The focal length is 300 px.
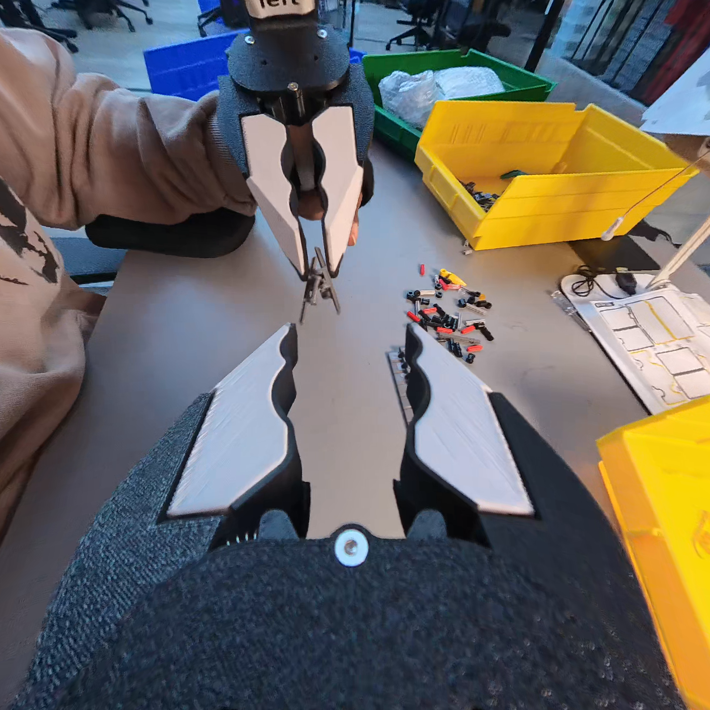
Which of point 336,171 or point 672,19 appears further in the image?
point 672,19

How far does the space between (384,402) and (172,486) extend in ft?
0.685

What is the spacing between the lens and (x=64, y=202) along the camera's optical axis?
312mm

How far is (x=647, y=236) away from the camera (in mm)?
461

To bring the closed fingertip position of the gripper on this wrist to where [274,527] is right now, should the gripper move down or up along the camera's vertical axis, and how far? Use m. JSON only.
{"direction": "down", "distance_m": 0.048}

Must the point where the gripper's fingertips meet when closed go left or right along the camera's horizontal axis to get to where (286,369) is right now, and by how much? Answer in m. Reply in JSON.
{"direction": "left", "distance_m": 0.023}

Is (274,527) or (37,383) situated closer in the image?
(274,527)

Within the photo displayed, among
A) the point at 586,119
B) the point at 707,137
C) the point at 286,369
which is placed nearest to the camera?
the point at 286,369

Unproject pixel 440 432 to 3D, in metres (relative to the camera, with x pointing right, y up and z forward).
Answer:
(0.023, -0.020, 0.079)

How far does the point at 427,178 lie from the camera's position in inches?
17.42

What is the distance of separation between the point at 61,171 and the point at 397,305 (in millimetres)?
365

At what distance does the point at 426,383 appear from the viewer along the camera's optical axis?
9.7cm

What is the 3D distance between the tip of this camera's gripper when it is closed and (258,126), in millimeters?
131

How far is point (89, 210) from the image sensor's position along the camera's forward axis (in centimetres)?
32.9

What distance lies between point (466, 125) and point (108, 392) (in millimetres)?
566

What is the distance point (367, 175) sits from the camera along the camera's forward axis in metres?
0.203

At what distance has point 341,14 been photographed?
2475mm

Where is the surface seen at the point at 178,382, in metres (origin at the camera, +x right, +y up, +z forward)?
(-0.151, -0.024, 0.255)

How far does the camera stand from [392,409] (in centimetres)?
26.0

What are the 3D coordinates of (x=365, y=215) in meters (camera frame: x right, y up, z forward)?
(0.016, 0.198, 0.423)

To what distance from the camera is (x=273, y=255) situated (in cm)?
35.9

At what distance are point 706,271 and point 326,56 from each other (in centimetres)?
246.3

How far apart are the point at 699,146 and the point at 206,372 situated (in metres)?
0.462

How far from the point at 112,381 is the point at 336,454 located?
0.650ft

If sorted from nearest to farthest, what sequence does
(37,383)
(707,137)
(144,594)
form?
(144,594)
(37,383)
(707,137)

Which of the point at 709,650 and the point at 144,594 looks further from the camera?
the point at 709,650

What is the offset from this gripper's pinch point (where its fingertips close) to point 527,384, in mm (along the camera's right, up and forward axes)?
(166, -43, 135)
